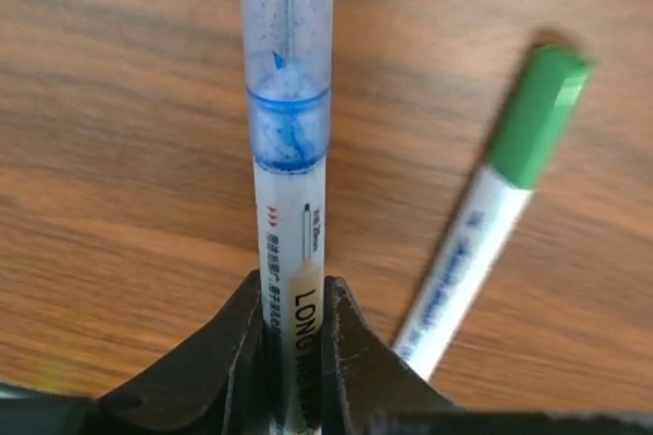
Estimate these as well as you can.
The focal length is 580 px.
If only the right half of the picture were blacked out, would the green cap located at (540, 117) be mostly blacked out too?
yes
If the image were rotated a full 360 degrees, which side would the green cap located at (540, 117) be on, left or right?
right
